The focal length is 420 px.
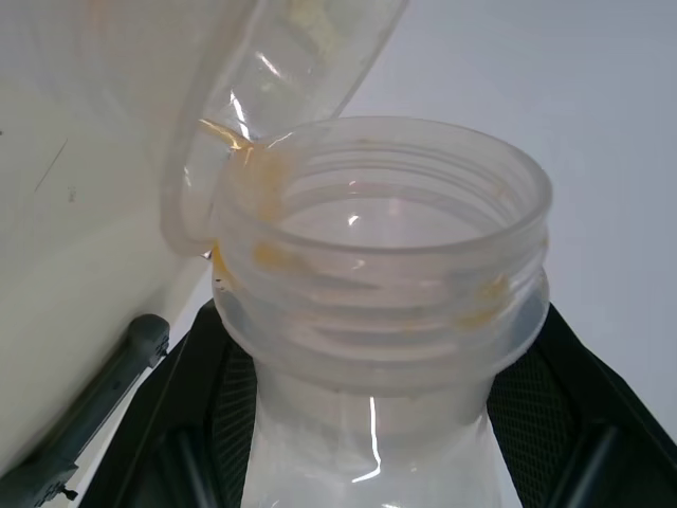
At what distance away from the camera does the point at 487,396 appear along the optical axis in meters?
0.079

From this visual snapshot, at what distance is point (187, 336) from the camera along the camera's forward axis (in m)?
0.072

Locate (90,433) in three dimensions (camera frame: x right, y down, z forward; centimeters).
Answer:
(-25.2, 18.7, 42.9)

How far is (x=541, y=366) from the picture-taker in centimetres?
6.7

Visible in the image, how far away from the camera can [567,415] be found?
6.3 cm

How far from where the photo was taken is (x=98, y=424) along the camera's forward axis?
434 millimetres

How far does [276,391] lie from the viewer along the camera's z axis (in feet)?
0.247

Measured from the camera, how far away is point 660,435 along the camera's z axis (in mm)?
60

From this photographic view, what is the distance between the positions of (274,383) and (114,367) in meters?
0.441

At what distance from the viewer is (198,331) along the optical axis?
0.233 ft

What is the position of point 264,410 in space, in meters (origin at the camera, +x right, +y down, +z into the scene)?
(-0.013, 0.031, 0.081)

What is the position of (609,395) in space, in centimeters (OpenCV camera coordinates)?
(4.2, 2.2, 6.3)

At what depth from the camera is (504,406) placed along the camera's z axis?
0.249ft
